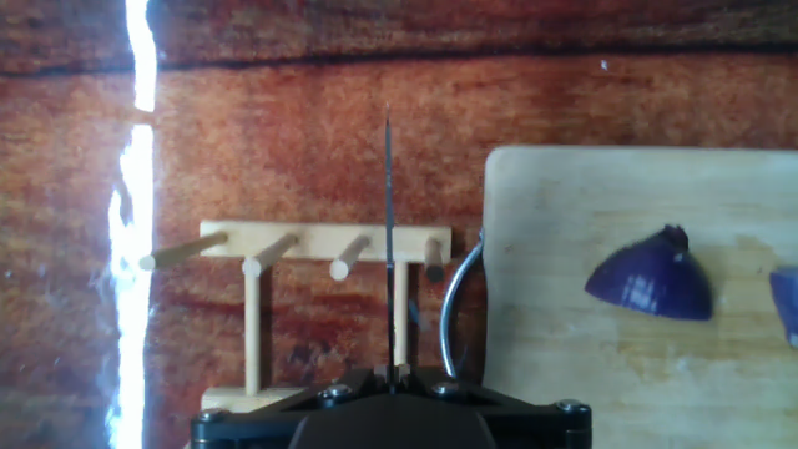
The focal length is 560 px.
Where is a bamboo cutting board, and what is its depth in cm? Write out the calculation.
Pixel: (686, 386)
Opposite edges: (489, 298), (769, 298)
Apparent span = 769 - 489 = 280 px
Actual span ~ 16.8 cm
Distance = focal length * actual span / apparent span = 560 * 16.8 / 280 = 33.6 cm
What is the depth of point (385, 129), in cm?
35.7
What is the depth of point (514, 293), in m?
0.347
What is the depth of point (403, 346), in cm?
36.3
